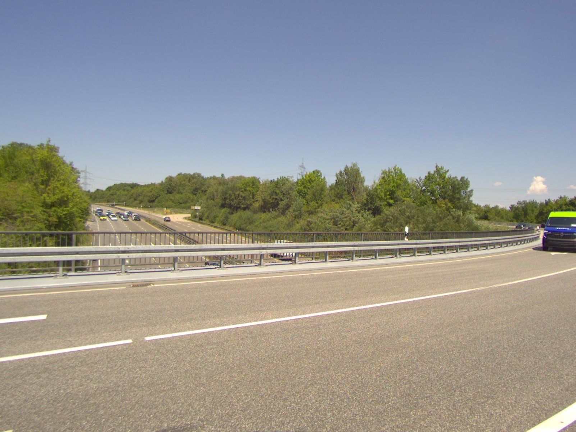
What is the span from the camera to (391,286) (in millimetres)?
8205

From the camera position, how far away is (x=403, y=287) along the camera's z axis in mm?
8130

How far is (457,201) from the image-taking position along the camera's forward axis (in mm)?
53840

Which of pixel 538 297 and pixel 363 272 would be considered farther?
pixel 363 272

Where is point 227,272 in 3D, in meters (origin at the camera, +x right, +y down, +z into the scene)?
(-1.64, 1.47, 9.53)

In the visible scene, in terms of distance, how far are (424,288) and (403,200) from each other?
177 ft

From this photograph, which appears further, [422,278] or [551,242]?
[551,242]

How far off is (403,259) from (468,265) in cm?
222

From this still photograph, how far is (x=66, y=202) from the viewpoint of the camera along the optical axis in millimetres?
32302

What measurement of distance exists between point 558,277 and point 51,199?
35.3m

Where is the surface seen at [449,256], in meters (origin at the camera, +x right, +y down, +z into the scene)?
(6.98, 1.69, 15.52)

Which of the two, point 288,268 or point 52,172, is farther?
point 52,172

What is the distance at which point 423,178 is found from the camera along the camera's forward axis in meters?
64.3

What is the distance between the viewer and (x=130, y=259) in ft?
30.4

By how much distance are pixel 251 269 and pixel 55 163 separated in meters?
29.1

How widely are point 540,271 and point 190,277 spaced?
10393 millimetres

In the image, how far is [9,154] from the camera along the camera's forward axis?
43134 mm

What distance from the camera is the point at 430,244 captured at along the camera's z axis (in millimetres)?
17636

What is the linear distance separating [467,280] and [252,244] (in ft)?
19.4

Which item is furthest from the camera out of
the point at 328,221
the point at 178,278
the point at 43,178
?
the point at 328,221

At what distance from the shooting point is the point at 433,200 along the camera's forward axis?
59.7 meters

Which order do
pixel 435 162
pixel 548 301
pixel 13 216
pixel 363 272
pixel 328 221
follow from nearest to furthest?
1. pixel 548 301
2. pixel 363 272
3. pixel 13 216
4. pixel 435 162
5. pixel 328 221

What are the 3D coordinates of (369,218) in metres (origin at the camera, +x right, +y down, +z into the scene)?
(14.29, 0.42, 62.86)
